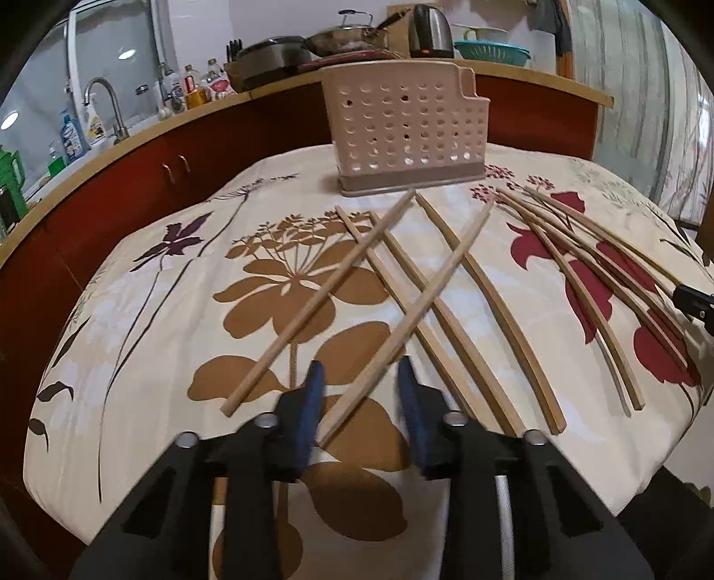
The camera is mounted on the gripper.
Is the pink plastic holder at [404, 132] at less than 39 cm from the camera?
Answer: yes
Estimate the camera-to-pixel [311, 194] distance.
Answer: 31.2 cm
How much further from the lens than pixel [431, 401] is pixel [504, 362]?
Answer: 4.6 cm
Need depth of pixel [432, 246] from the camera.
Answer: 20.7 cm
